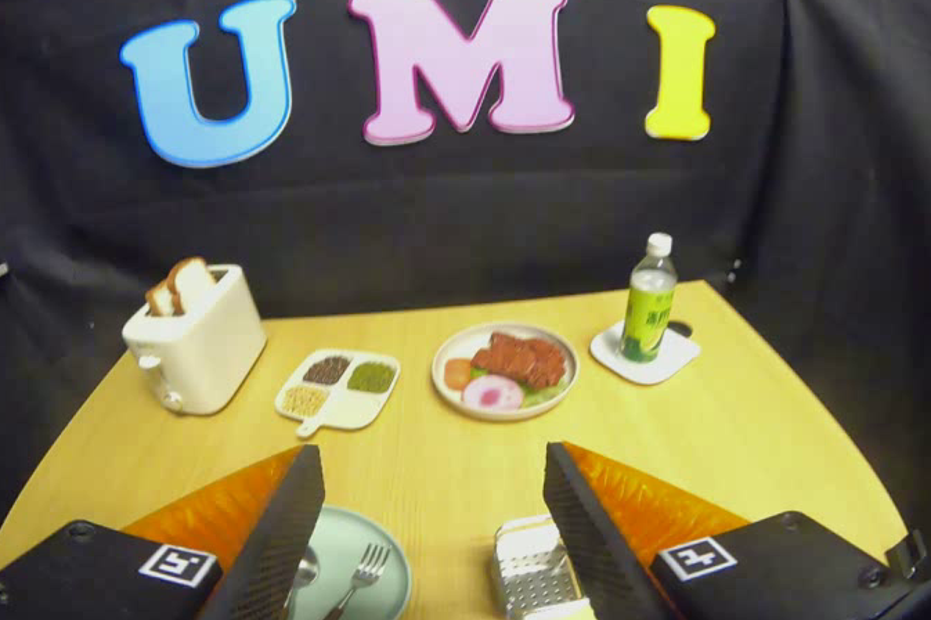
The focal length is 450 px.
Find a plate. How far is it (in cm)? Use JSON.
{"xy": [465, 342], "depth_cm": 67.6}
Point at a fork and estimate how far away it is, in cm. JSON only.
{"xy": [367, 573], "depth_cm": 33.3}
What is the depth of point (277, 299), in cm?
82.2
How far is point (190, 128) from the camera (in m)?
0.63
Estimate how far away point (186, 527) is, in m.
0.08
